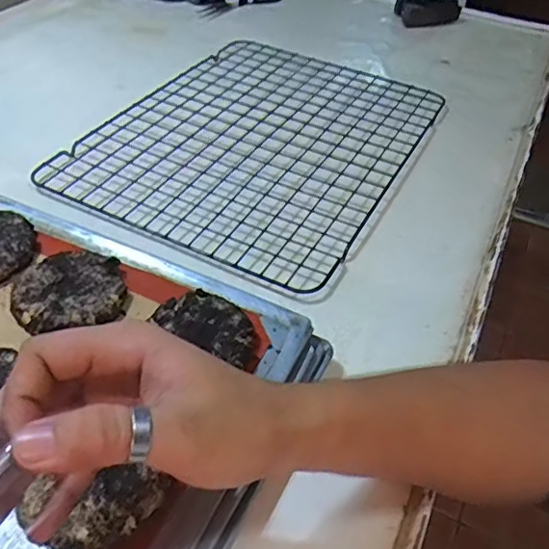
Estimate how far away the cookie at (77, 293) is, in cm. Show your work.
Endpoints: (9, 307), (127, 288)
Real size ≈ 8.9 cm
Size in pixels = √((127 - 9)² + (307 - 288)²) = 120 px
Focal length ≈ 550 px
Distance = focal length × real size / size in pixels = 550 × 8.9 / 120 = 40.8 cm
